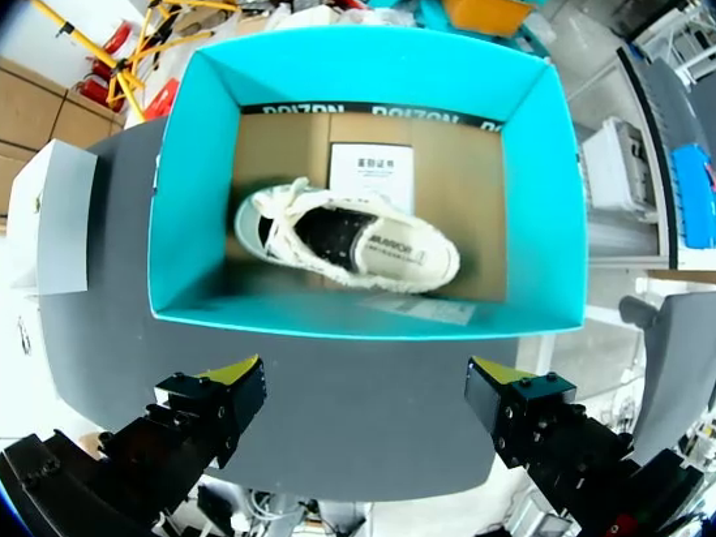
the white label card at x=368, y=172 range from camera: 34 cm
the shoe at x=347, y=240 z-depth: 26 cm
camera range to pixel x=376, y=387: 35 cm
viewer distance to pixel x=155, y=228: 20 cm
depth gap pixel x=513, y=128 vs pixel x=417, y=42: 9 cm
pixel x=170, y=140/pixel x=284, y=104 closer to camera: Pixel x=170, y=140
